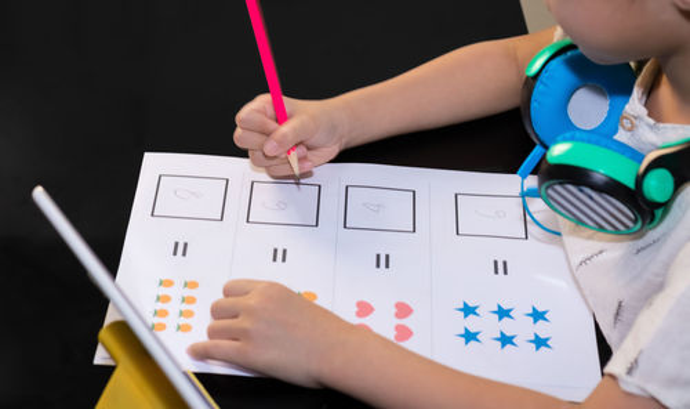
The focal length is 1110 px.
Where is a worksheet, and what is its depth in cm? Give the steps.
Position in the image: (365, 261)
Edges: (133, 220), (584, 303)
Size in the image = √((584 − 133)² + (303 − 220)²) = 459 px
Real size ≈ 28.6 cm
Distance = focal length × real size / size in the image = 1110 × 28.6 / 459 = 69.2 cm
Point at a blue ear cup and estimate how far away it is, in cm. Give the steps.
Position in the image: (595, 183)
Edges: (549, 148), (647, 224)
Size in the image = √((647 − 549)² + (224 − 148)²) = 124 px
Real size ≈ 6.7 cm
Distance = focal length × real size / size in the image = 1110 × 6.7 / 124 = 60.0 cm
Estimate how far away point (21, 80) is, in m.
0.76
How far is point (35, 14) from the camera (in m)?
0.80
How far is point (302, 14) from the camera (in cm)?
82.0
